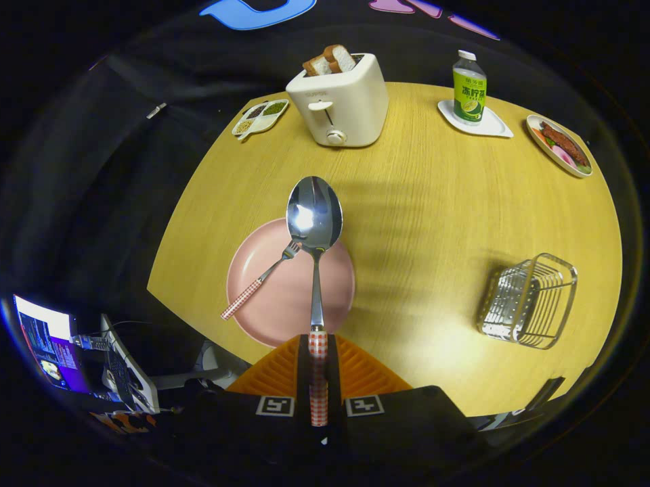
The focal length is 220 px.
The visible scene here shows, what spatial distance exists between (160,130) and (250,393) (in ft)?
3.373

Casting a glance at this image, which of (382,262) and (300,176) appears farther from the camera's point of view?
(300,176)

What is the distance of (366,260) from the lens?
28.9cm

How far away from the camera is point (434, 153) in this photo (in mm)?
310

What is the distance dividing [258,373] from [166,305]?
1.582 ft

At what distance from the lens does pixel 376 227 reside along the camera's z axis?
11.85 inches

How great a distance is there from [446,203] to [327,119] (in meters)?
0.229

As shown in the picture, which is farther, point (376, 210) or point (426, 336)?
point (376, 210)

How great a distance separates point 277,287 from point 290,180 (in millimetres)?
223

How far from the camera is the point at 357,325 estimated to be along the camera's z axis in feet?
0.857

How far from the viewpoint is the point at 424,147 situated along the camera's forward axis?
1.059ft

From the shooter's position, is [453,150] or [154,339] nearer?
[453,150]

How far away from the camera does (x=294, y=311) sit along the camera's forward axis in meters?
0.291

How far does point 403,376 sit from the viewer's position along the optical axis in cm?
21.7

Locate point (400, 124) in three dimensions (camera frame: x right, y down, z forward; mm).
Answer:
(150, -272, 361)

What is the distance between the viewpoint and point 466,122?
0.980 ft

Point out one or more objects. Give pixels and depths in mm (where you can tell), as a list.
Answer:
- small divided dish (261, 116): 500 mm
- wooden table (423, 216): 281 mm
- spoon (315, 223): 170 mm
- fork (251, 289): 312 mm
- green-labelled bottle (469, 88)
- wire cutlery holder (528, 301)

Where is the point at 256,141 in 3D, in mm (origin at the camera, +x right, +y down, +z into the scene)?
(-171, -297, 488)
